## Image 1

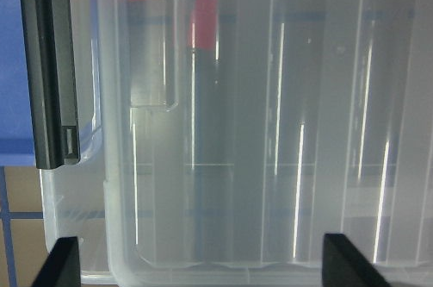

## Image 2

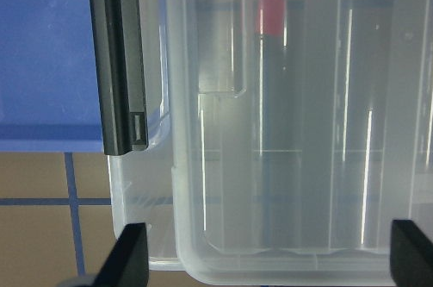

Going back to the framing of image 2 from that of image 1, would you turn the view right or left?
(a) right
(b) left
(b)
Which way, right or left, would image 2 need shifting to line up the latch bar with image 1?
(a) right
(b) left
(b)
